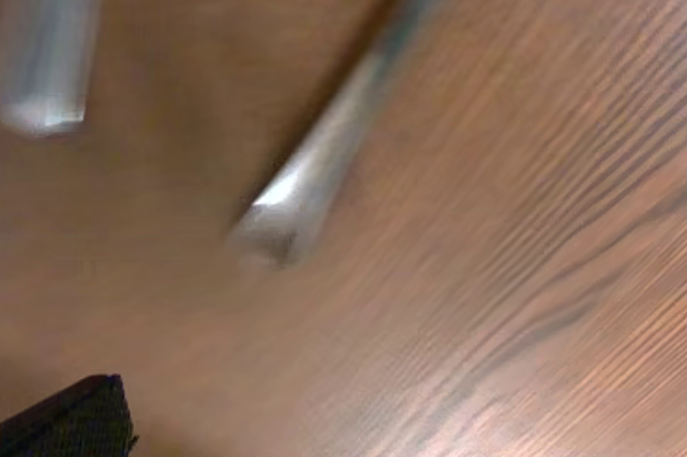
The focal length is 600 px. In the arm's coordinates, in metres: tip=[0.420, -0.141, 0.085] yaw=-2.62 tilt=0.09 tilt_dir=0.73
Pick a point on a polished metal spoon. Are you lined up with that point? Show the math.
Polished metal spoon: pixel (279, 225)
Where the gripper would land: (442, 175)
Gap right in the image ≈ -0.050 m
Gap up in the image ≈ -0.020 m
Image right, in the arm's axes = (cos(yaw), sin(yaw)) = (cos(-2.62), sin(-2.62)) = (-0.867, -0.498)
Image up, in the arm's axes = (-sin(yaw), cos(yaw)) = (0.498, -0.867)
Move = gap right × image right + gap up × image up = -0.050 × (-0.867, -0.498) + (-0.020) × (0.498, -0.867) = (0.033, 0.042) m
Goal = tip + move = (0.420, -0.141) + (0.033, 0.042) = (0.453, -0.099) m
Distance to move = √(0.033² + 0.042²) = 0.053 m
Lined up (within 0.02 m)? 0.053 ≥ 0.02, so no
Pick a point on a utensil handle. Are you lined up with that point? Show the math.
Utensil handle: pixel (39, 60)
Where the gripper would land: (442, 175)
Gap right in the image ≈ -0.115 m
Gap up in the image ≈ 0.031 m
Image right, in the arm's axes = (cos(yaw), sin(yaw)) = (cos(-2.62), sin(-2.62)) = (-0.867, -0.498)
Image up, in the arm's axes = (-sin(yaw), cos(yaw)) = (0.498, -0.867)
Move = gap right × image right + gap up × image up = -0.115 × (-0.867, -0.498) + 0.031 × (0.498, -0.867) = (0.115, 0.030) m
Goal = tip + move = (0.420, -0.141) + (0.115, 0.030) = (0.535, -0.111) m
Distance to move = √(0.115² + 0.030²) = 0.119 m
Lined up (within 0.02 m)? 0.119 ≥ 0.02, so no
